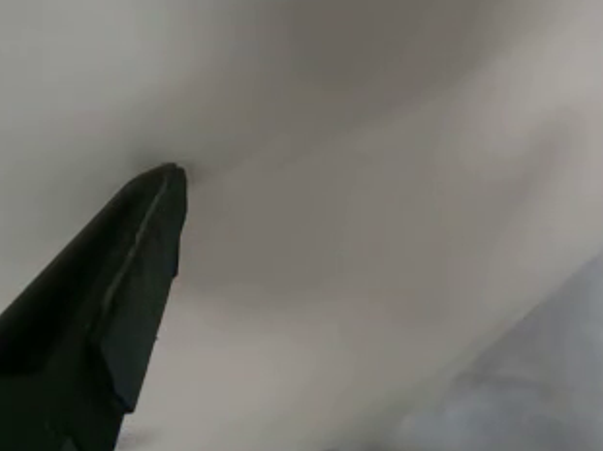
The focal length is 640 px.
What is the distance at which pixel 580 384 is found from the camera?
0.68 m

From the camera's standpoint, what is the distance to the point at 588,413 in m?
0.67

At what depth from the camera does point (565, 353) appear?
691 millimetres

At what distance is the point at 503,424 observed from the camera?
0.70 metres

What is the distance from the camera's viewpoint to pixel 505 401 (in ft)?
2.31

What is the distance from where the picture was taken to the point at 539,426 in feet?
2.24

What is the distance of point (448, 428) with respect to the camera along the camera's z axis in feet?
2.38

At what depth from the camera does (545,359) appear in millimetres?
698

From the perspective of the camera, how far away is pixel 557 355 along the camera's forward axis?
2.277 feet
